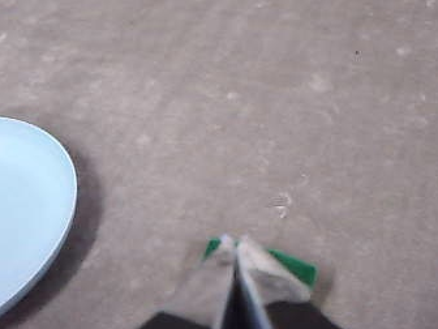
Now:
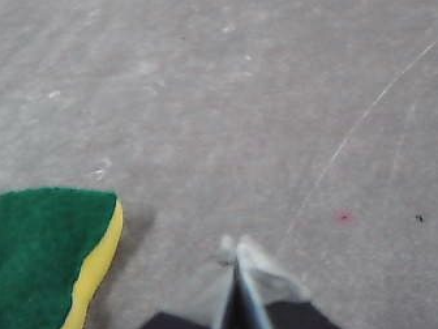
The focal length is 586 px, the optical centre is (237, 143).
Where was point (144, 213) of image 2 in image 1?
[324, 271]
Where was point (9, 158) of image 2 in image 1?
[197, 168]
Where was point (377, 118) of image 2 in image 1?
out of view
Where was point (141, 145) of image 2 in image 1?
[319, 186]
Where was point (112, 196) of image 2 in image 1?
[311, 266]
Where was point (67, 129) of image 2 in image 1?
[248, 146]
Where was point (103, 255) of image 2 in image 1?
hidden
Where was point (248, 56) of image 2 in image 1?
[424, 97]
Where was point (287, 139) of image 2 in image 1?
out of view
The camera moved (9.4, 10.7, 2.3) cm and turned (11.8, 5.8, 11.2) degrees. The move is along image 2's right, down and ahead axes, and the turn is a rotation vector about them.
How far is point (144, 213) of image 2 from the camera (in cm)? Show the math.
Same point in image 1: (324, 271)
Lens distortion: small
Without the rotation = (324, 271) rotated by (-11.8, -5.8, -11.2) degrees = (305, 387)
Shift in y = 387 - 213 = 174 px
Pixels from centre = 387 - 143 = 244 px
Depth = (focal length × move down - pixels from centre × move ahead) / shift = (586 × 10.7 - 244 × 2.3) / 174 = (6270.2 - 561.2) / 174 = 5709 / 174 = 32.8 cm
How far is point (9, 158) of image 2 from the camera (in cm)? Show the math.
Same point in image 1: (197, 168)
Lens distortion: small
Without the rotation = (197, 168) rotated by (-11.8, -5.8, -11.2) degrees = (153, 306)
Shift in y = 306 - 158 = 148 px
Pixels from centre = 306 - 143 = 163 px
Depth = (focal length × move down - pixels from centre × move ahead) / shift = (586 × 10.7 - 163 × 2.3) / 148 = (6270.2 - 374.9) / 148 = 5895.3 / 148 = 39.8 cm
